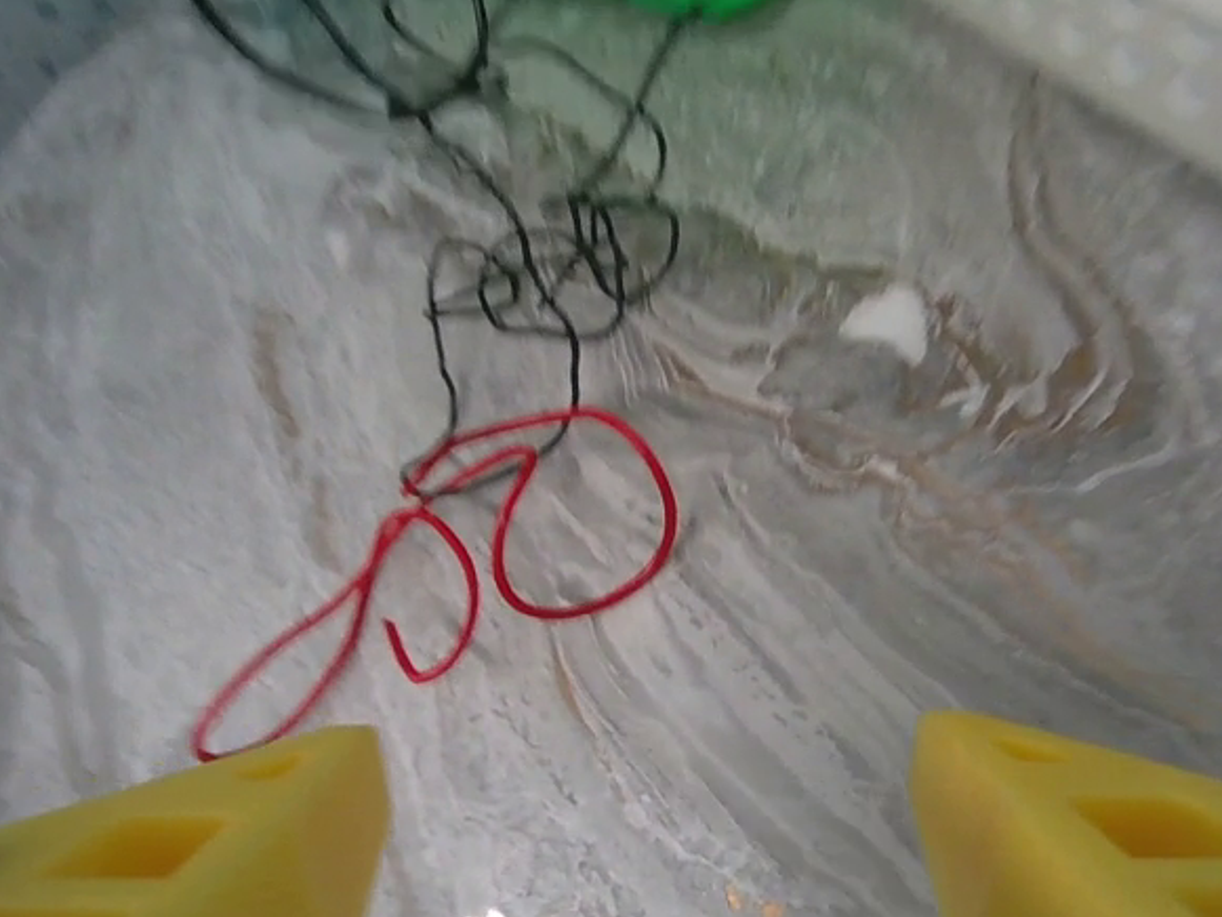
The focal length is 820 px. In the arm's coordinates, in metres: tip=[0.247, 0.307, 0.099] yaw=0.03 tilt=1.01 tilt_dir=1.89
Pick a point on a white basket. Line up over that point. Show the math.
White basket: pixel (1185, 34)
Where the gripper would land: (821, 812)
Gap right in the picture ~ 0.093 m
Gap up in the picture ~ 0.119 m
Picture right, in the arm's axes = (cos(yaw), sin(yaw)) = (cos(0.03), sin(0.03)) = (1.000, 0.030)
Picture up, in the arm's axes = (-sin(yaw), cos(yaw)) = (-0.030, 1.000)
Move = gap right * picture right + gap up * picture up = 0.093 * (1.000, 0.030) + 0.119 * (-0.030, 1.000) = (0.089, 0.122) m
Goal = tip + move = (0.247, 0.307) + (0.089, 0.122) = (0.336, 0.429) m
Distance to move = sqrt(0.089**2 + 0.122**2) = 0.151 m
Lined up already (within 0.02 m)? 0.151 >= 0.02, so no
